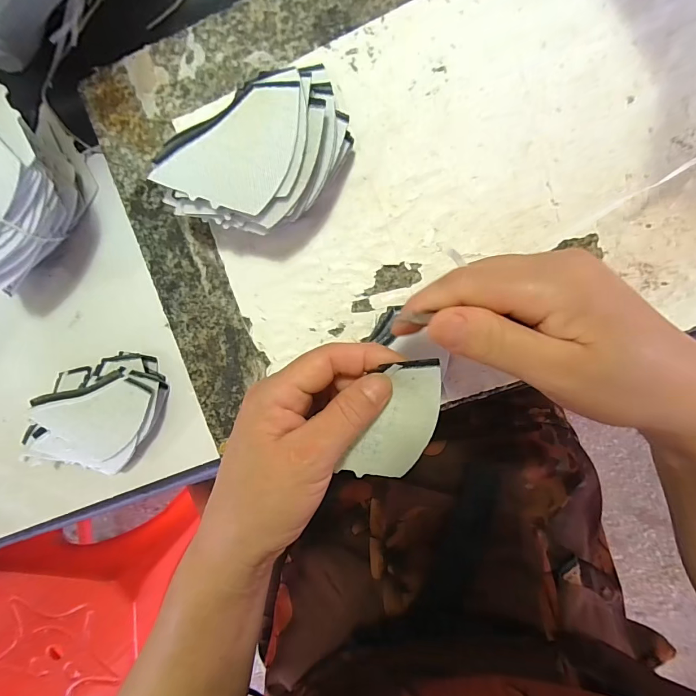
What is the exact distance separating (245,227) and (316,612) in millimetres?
319

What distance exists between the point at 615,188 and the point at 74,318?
0.41 meters

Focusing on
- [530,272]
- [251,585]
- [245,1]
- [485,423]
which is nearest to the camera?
[530,272]

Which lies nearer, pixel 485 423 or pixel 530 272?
pixel 530 272

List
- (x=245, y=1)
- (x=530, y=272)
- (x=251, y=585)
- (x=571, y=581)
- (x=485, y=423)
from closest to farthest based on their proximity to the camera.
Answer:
1. (x=530, y=272)
2. (x=251, y=585)
3. (x=245, y=1)
4. (x=571, y=581)
5. (x=485, y=423)

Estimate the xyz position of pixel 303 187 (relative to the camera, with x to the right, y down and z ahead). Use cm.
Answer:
(-2.7, -9.2, 23.3)

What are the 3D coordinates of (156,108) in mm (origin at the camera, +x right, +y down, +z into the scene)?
(-132, -163, 271)

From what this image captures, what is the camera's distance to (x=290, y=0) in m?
0.27

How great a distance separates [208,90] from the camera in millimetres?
270

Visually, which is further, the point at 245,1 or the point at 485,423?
the point at 485,423

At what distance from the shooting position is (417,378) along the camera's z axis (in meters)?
0.21

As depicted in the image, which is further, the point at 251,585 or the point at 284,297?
the point at 284,297

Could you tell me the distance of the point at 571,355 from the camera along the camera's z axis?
170 mm

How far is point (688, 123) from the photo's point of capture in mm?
266

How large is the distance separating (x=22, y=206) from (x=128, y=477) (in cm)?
21.6

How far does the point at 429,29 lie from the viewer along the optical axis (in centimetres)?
26.5

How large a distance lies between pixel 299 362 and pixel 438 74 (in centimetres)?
20.7

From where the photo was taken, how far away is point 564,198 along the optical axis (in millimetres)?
269

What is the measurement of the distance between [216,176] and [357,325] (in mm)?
127

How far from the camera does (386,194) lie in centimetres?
27.1

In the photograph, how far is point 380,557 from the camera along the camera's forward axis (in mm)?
322

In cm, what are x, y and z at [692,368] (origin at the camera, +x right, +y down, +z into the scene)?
(14.8, 1.0, 18.0)

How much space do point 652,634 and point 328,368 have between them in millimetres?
369
